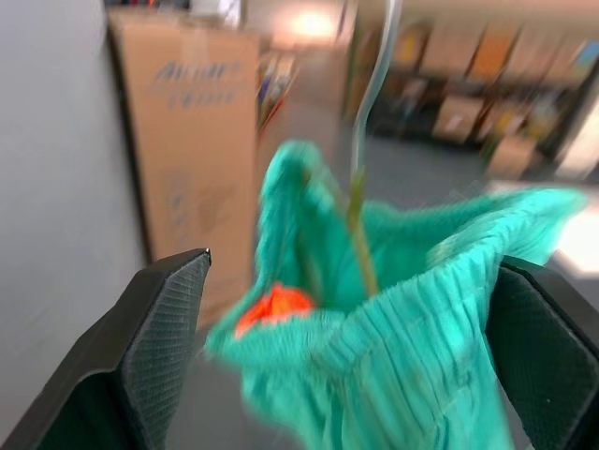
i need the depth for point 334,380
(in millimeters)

It's roughly 89 mm from the lens.

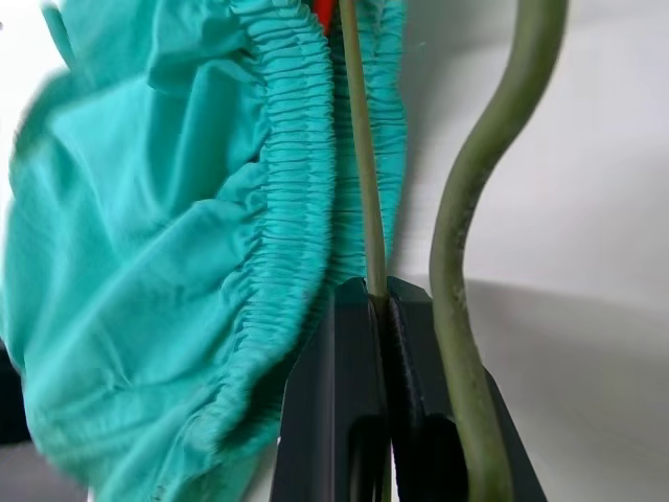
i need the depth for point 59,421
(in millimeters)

It's roughly 164 mm from the lens.

